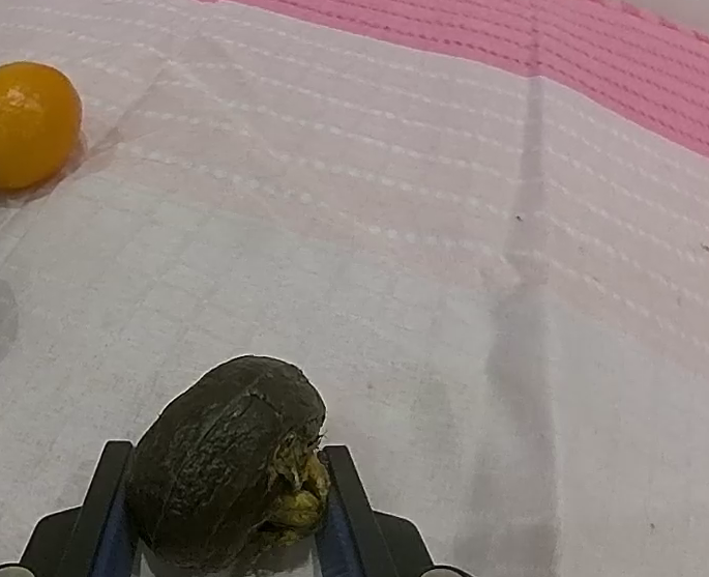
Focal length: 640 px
How much extra depth does the surface at (181,151) have over the surface at (435,373)? Answer: 3.8cm
Does the surface at (348,497) lie farther from the camera than the surface at (419,254)? (Y/N) Answer: N
What is the depth value of the surface at (629,65)? Answer: 30.1cm
How much distance separates the camera from the surface at (528,138)? Answer: 23.1cm
The surface at (52,468) is less than 6cm from camera, true? (Y/N) Answer: N
What's the length of the vector from the surface at (52,468) to the surface at (348,497)? Answer: 6.6cm
